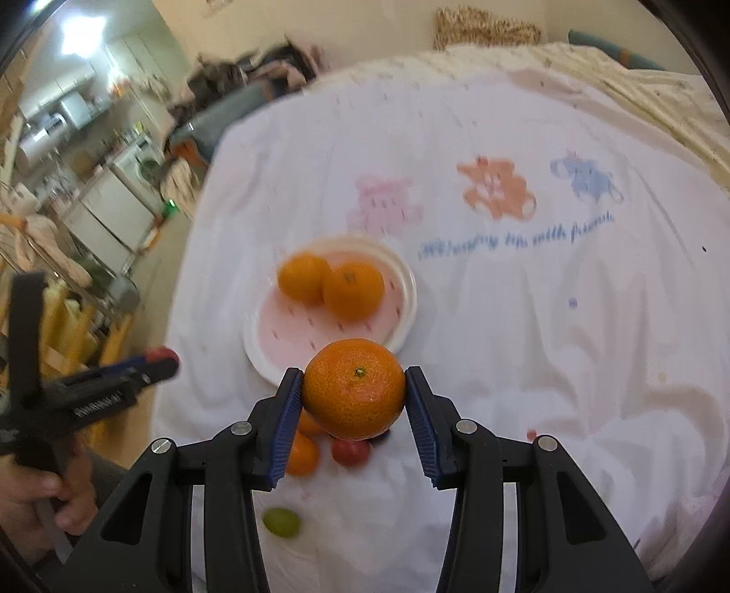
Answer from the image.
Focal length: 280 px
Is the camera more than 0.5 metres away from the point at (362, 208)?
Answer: No.
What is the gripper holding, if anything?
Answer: An orange fruit
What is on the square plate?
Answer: The plate is round; two oranges are on it.
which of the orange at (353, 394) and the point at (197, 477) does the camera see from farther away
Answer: The orange at (353, 394).
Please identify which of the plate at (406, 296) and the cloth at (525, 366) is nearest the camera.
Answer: The cloth.
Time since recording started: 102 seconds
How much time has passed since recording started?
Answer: 102 seconds
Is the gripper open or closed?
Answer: The gripper is partly open, with its jaws closed around a round fruit.
